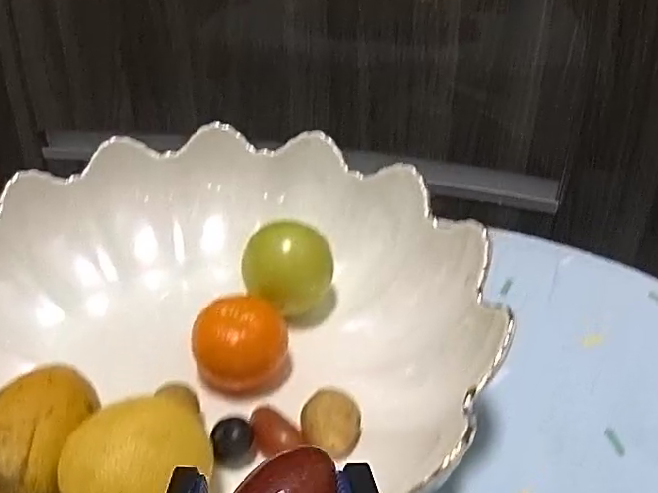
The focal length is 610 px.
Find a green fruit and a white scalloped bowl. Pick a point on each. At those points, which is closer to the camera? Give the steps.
Green fruit: at (290, 269), depth ~ 29.8 cm
White scalloped bowl: at (97, 269), depth ~ 35.0 cm
Compare the depths: 29.8 < 35.0
Closer: green fruit
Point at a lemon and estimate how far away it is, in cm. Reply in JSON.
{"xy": [119, 461], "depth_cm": 20.2}
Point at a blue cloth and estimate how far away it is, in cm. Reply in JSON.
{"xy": [615, 488], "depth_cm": 23.7}
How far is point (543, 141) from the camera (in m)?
0.514
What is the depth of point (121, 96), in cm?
61.6
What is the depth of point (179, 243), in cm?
36.1
